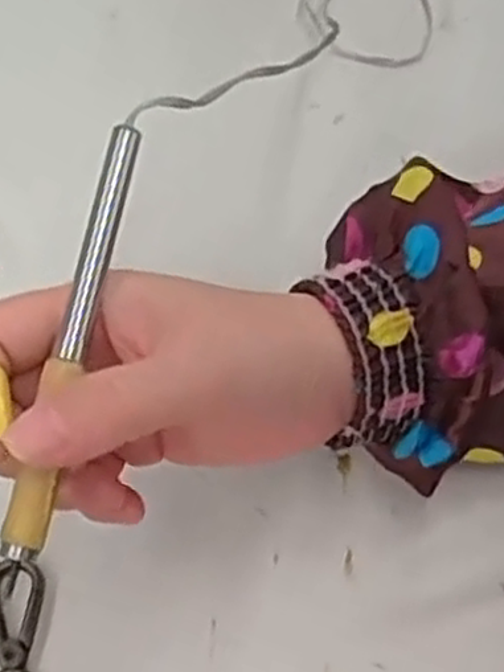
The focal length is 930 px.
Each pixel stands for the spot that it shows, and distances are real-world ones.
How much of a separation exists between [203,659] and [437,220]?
0.163 meters

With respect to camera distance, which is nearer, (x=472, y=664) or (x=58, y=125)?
(x=472, y=664)

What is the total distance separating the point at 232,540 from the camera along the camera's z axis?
1.081ft

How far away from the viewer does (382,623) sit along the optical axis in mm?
311

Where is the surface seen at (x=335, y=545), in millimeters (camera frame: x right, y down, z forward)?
(30, 74, 325)

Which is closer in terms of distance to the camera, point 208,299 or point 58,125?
point 208,299

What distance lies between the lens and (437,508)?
1.087 feet

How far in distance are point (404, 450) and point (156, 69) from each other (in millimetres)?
250

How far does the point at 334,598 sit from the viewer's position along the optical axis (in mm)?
316

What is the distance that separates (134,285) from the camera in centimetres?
26.9

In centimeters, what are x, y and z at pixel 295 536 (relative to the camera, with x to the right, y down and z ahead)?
(1.6, 7.2, 32.9)

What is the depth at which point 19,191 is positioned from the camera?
16.52 inches

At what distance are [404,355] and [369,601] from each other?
0.089m

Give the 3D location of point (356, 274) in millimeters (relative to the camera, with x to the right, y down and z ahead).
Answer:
(33, -19, 294)

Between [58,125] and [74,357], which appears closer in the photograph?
[74,357]

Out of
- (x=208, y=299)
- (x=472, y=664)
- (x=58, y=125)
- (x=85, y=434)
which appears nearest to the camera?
(x=85, y=434)

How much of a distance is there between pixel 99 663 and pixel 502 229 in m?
0.198

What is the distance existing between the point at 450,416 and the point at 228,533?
0.092m

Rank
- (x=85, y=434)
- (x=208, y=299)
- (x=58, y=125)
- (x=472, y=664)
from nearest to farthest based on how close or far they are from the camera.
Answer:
1. (x=85, y=434)
2. (x=208, y=299)
3. (x=472, y=664)
4. (x=58, y=125)

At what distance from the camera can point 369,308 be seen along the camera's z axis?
0.285 metres

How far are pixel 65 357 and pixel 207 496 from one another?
0.352 ft

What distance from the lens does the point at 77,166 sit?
43.3 centimetres

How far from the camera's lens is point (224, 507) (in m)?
0.337
